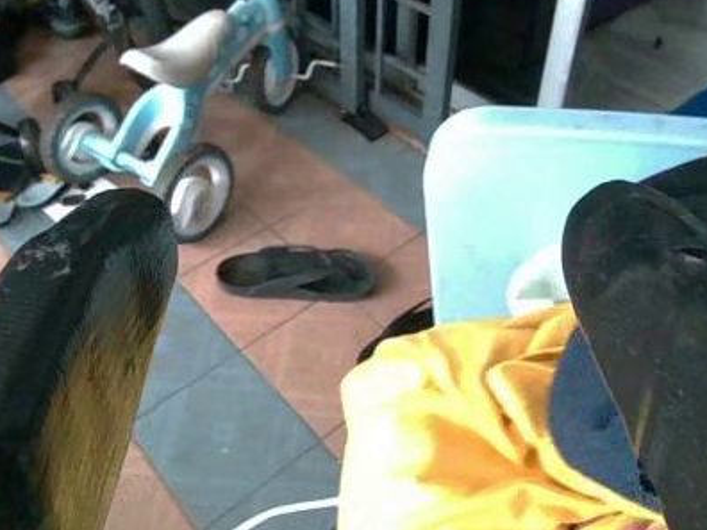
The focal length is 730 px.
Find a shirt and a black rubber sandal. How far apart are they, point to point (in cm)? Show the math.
Shirt: pixel (468, 475), depth ~ 24.5 cm
Black rubber sandal: pixel (293, 273), depth ~ 107.4 cm
Difference in the image plane ~ 10.4 cm
Depth difference = 107.4 - 24.5 = 82.9 cm
Straight-line distance = sqrt(difference in the image plane**2 + depth difference**2) = sqrt(10.4**2 + 82.9**2) = 83.5 cm
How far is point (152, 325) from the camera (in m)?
0.094
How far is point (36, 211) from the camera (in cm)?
117.2
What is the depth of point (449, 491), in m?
0.243
